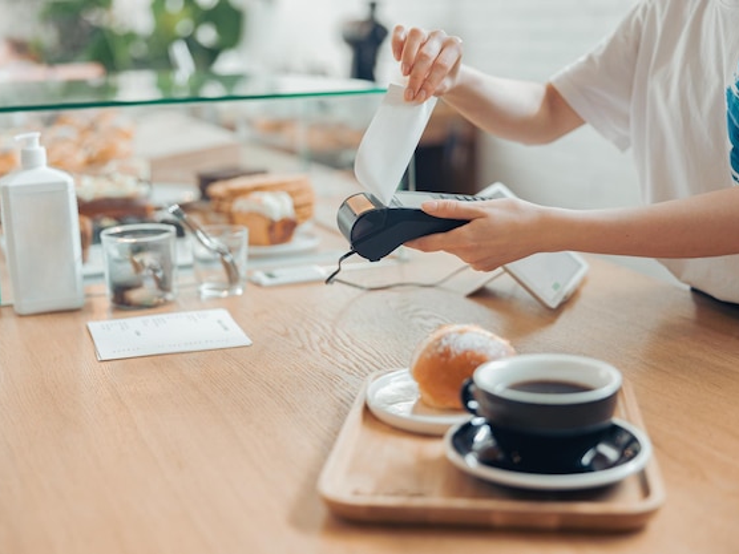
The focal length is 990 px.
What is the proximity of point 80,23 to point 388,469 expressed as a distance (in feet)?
18.0

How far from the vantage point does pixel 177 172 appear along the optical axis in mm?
2208

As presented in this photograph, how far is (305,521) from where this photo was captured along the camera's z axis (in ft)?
2.72

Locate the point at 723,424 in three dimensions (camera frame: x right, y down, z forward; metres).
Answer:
(0.37, 0.15, 1.02)

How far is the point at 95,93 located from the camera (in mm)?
1801

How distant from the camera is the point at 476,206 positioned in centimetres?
117

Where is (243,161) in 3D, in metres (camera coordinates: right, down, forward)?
(-0.29, -0.27, 2.28)

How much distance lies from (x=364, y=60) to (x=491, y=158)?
26.0 inches

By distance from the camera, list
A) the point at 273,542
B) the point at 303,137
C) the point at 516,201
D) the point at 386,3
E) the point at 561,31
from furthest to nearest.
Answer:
the point at 386,3, the point at 561,31, the point at 303,137, the point at 516,201, the point at 273,542

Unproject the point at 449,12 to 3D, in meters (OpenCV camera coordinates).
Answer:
(0.33, -1.08, 4.01)

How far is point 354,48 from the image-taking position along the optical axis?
3648mm

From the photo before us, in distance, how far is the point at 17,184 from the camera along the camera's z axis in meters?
1.40

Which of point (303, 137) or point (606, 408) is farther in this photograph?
point (303, 137)

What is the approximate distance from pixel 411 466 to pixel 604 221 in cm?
46

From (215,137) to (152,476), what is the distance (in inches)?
58.4

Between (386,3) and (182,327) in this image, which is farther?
(386,3)

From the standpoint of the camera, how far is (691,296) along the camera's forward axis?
151cm

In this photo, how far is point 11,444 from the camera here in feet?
3.30

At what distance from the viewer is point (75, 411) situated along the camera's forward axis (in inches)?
42.7

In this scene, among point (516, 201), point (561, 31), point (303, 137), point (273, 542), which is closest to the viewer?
point (273, 542)

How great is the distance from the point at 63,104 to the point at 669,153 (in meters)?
0.94

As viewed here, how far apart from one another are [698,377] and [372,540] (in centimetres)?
54

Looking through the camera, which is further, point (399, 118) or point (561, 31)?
point (561, 31)
